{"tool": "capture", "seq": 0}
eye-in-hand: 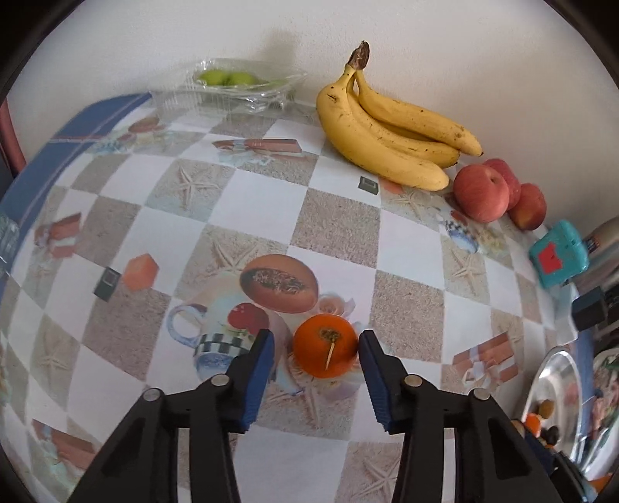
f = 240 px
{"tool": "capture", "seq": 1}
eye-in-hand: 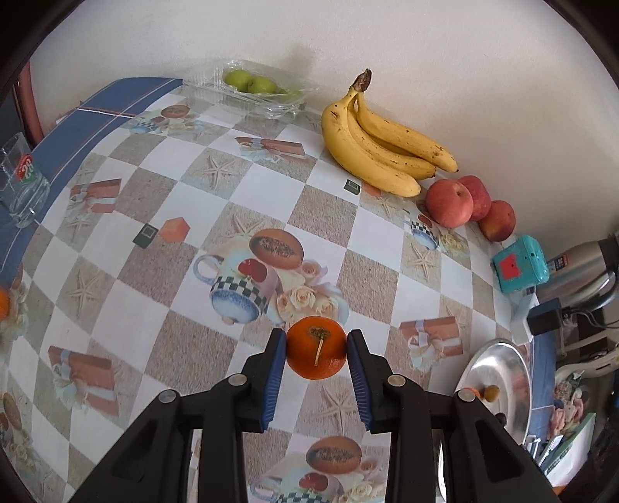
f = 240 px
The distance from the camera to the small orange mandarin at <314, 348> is 11.7 cm.
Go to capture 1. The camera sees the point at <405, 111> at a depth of 30.8 cm.
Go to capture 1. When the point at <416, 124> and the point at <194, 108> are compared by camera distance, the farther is the point at <416, 124>.
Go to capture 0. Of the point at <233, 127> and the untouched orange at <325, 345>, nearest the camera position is the untouched orange at <325, 345>.
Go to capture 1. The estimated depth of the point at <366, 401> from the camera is 7.3 cm.
